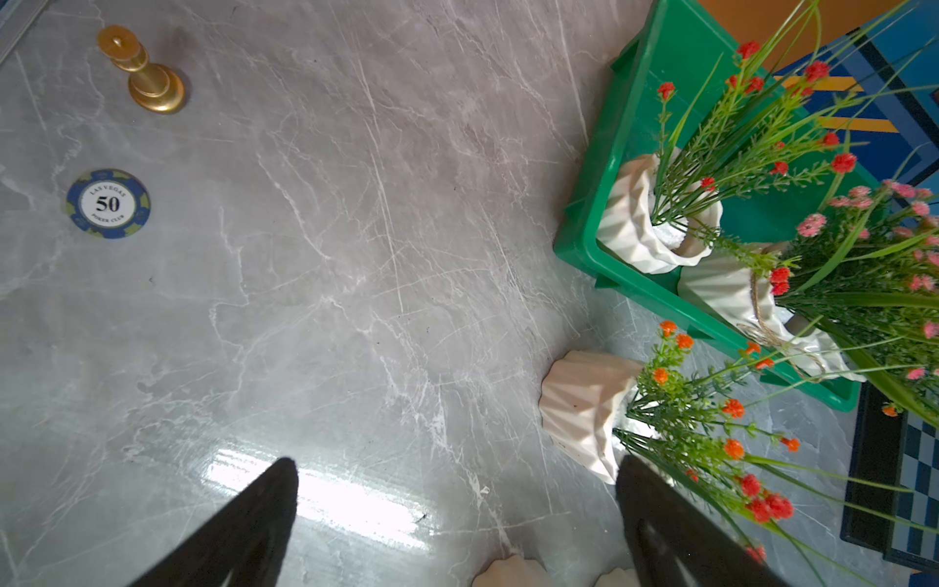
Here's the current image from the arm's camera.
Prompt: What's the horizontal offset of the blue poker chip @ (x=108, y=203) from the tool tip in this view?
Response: Measured left/right from the fingertips, the blue poker chip @ (x=108, y=203) sits 21.9 centimeters left.

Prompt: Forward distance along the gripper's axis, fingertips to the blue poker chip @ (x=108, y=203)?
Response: Ignoring sideways offset, the blue poker chip @ (x=108, y=203) is ahead of the fingertips along the tool axis by 14.3 centimeters.

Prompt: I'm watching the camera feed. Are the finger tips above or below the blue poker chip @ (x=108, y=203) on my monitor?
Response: The finger tips appear below the blue poker chip @ (x=108, y=203) in the picture.

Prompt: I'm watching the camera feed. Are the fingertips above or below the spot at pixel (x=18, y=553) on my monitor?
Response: In the 2D image, the fingertips are above the spot at pixel (x=18, y=553).

